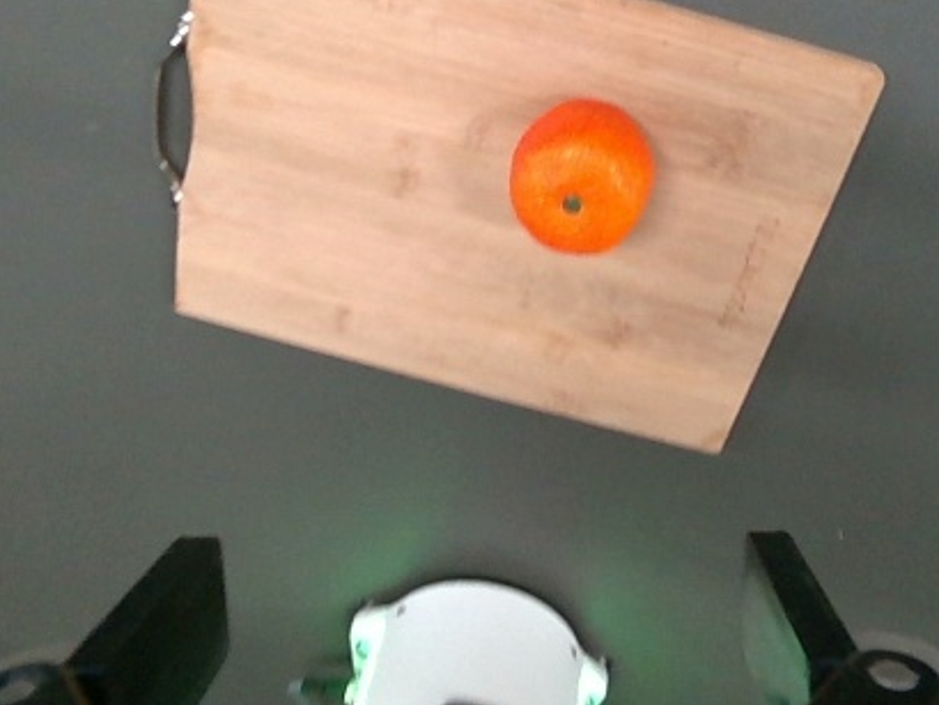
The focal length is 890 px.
Operator: How far is the orange from the end effector fingertips? Tell me briefly.
Robot: I estimate 0.251 metres.
